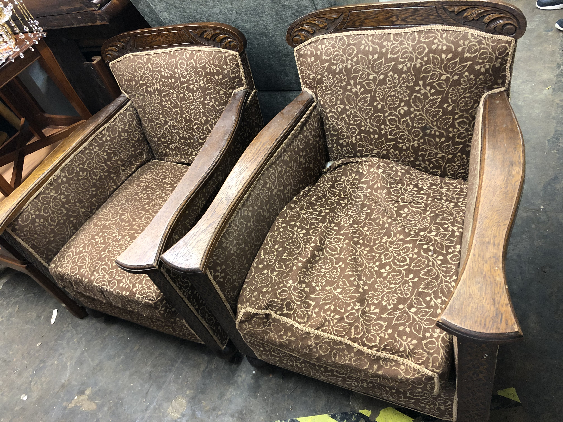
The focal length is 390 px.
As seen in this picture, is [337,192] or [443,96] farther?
[337,192]

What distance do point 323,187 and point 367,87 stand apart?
0.34m

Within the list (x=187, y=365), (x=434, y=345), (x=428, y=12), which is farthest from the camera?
(x=187, y=365)

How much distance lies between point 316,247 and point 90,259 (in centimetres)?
77

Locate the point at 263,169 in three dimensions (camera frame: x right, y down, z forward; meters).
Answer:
(-0.05, -0.12, 1.10)

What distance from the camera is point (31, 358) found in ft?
5.17

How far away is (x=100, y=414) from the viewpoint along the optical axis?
136cm

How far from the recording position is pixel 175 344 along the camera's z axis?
4.96ft

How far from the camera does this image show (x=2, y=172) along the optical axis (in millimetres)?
1571

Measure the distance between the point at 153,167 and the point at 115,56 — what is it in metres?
0.44

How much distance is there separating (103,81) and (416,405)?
1598 millimetres

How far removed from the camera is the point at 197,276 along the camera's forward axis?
96 centimetres

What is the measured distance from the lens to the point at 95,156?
1.48m

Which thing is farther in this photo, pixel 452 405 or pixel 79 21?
pixel 79 21

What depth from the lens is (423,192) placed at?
3.76 ft

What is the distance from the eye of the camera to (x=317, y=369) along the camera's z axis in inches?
41.2

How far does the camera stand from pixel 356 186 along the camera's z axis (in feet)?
4.02

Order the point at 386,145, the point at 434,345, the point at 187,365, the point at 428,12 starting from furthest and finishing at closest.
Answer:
1. the point at 187,365
2. the point at 386,145
3. the point at 428,12
4. the point at 434,345

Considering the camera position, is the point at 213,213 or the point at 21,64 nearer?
the point at 213,213

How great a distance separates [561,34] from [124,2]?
244cm

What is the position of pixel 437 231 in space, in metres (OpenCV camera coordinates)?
(0.41, 0.06, 1.03)

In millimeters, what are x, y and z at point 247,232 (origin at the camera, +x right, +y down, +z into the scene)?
(-95, 61, 1091)

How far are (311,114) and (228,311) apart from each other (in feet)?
2.18
